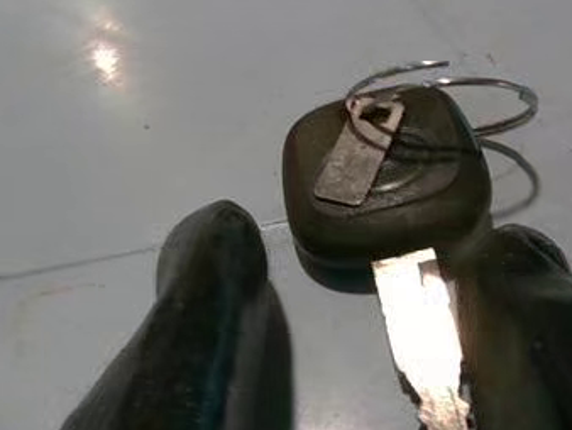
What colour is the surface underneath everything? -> The surface is grey.
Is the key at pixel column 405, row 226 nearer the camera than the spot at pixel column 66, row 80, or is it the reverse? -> key at pixel column 405, row 226
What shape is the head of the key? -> A rounded square
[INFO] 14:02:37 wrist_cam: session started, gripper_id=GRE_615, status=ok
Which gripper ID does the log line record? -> GRE_615
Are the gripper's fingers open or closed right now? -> Open
